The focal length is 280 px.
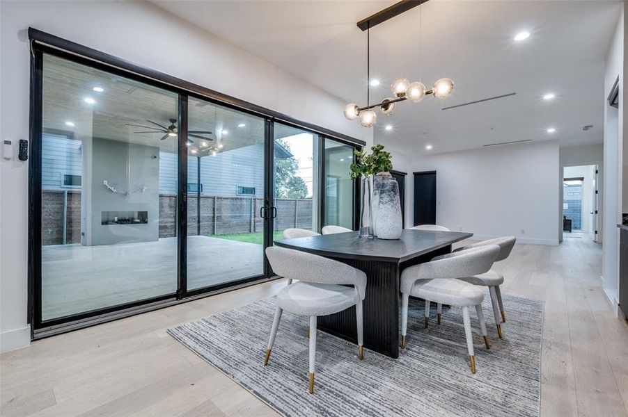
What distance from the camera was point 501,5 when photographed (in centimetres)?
251

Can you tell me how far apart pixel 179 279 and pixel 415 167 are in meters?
8.68

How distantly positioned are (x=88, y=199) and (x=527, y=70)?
5.22 meters

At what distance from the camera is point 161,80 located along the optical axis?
8.55 feet

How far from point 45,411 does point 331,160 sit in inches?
171

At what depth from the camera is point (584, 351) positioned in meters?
1.91

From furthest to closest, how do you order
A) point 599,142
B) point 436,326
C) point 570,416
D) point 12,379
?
point 599,142 → point 436,326 → point 12,379 → point 570,416

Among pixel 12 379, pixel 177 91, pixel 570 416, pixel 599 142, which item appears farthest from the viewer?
pixel 599 142

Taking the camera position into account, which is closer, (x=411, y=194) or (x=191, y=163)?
(x=191, y=163)

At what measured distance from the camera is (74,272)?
2328 mm

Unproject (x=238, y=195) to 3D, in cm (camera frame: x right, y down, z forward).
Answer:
(-95, -16, 348)

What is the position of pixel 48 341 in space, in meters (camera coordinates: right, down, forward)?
(-1.93, 0.97, 2.01)

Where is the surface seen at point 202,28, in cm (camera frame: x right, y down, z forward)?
(-119, -191, 294)

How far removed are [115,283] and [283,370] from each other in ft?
6.27

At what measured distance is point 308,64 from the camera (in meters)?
3.62

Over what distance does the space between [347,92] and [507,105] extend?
292 centimetres

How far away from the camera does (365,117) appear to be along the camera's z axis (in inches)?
118

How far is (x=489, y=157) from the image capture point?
821 cm

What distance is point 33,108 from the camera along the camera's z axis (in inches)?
78.5

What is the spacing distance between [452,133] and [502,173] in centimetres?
258

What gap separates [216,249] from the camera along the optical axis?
10.8 ft

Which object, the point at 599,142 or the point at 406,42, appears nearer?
the point at 406,42

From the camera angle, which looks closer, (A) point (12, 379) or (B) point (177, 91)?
(A) point (12, 379)
